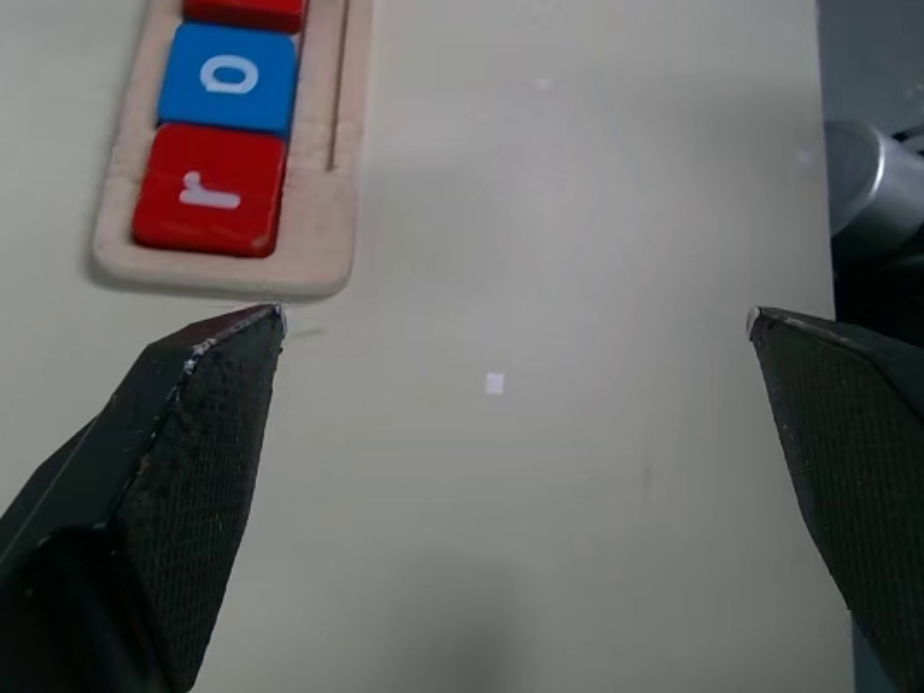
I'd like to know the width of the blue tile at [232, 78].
Approximately 32 millimetres.

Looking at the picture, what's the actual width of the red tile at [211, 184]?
31 millimetres

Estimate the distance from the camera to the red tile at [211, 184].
Its depth is about 162 millimetres.

